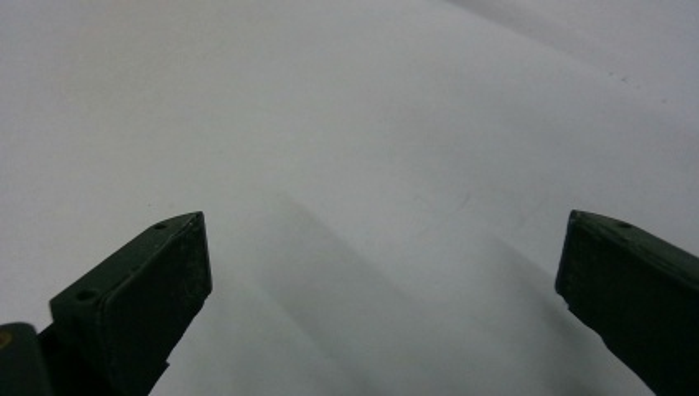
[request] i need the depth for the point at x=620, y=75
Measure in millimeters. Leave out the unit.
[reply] 139
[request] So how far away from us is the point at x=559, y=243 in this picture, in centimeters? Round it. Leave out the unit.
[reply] 11
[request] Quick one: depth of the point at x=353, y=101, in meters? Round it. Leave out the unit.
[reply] 0.15
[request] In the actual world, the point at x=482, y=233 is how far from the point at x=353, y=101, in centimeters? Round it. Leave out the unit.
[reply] 7
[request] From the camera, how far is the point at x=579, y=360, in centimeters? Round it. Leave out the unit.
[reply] 10
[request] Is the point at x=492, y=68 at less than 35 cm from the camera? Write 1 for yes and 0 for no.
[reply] 1
